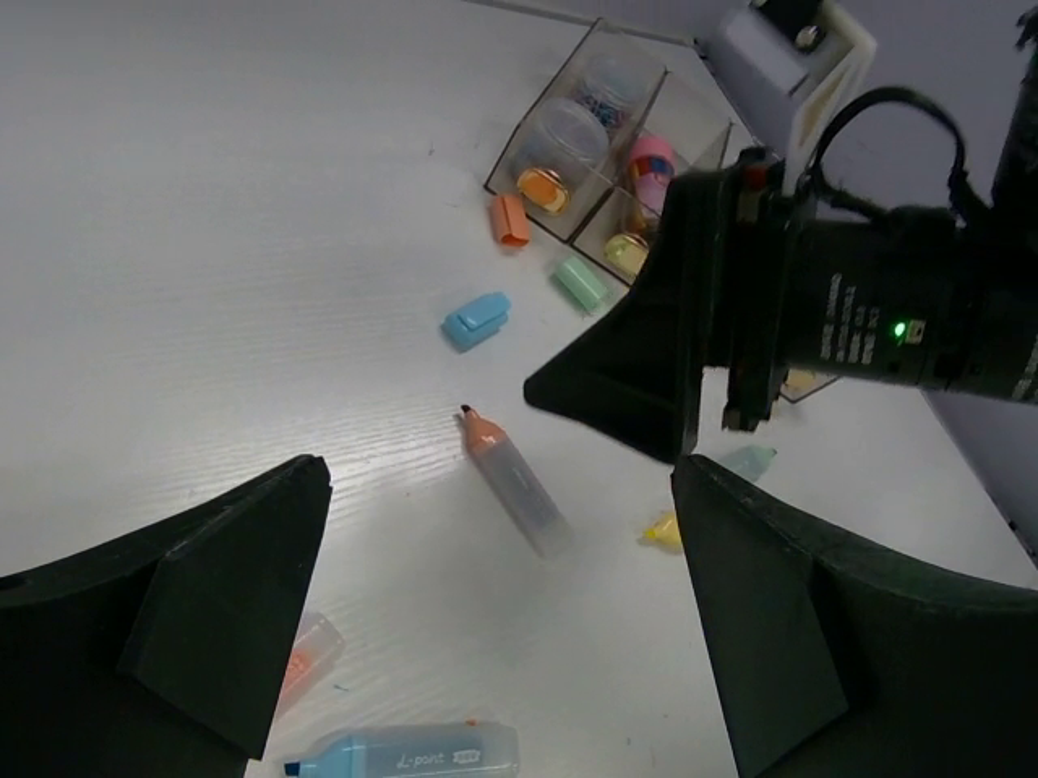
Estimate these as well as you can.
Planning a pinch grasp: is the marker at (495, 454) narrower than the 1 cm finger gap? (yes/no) No.
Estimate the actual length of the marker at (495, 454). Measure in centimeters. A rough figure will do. Approx. 10 cm.
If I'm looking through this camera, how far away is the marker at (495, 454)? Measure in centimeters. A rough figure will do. Approx. 37 cm.
